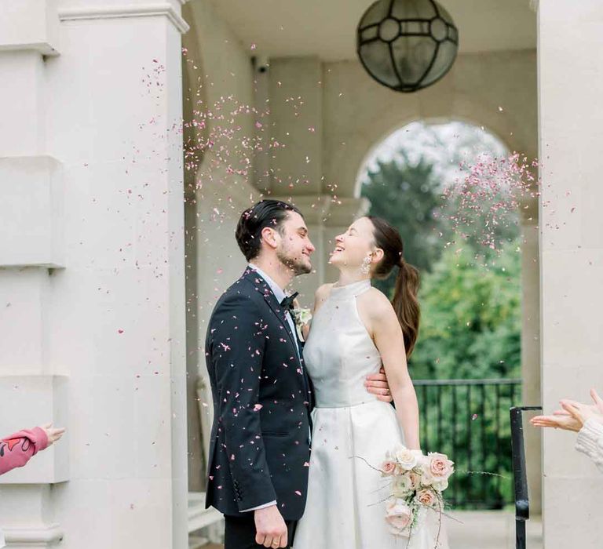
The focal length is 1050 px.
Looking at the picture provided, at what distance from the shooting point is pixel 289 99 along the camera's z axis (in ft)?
28.3

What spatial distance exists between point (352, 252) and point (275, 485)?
901 millimetres

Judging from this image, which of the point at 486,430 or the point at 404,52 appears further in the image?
the point at 486,430

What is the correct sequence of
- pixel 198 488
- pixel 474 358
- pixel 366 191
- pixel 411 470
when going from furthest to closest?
pixel 366 191
pixel 474 358
pixel 198 488
pixel 411 470

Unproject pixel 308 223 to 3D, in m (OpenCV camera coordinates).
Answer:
(0.06, -0.42, 8.66)

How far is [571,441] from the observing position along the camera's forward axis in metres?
4.04

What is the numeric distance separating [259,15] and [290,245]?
426 cm

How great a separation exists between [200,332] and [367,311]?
3.73 meters

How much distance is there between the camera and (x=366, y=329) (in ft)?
12.3

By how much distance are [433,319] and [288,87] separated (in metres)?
13.3

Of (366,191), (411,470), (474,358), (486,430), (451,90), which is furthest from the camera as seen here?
(366,191)

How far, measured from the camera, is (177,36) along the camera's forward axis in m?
4.46

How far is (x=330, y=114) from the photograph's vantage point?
9016 mm

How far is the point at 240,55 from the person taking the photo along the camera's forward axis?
8164 millimetres

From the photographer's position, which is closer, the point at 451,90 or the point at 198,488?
the point at 198,488

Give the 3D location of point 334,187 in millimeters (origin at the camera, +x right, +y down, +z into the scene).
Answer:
(278, -739, 8945)

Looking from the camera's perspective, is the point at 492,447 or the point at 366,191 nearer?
the point at 492,447

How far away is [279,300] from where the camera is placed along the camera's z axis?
12.1 ft

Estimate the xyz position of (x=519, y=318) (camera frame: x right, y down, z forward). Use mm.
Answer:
(4262, 852, 20531)

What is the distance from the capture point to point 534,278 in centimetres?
843

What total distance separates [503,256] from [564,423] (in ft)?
61.1

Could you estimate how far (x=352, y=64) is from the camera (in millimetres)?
8953

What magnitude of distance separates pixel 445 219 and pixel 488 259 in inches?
781
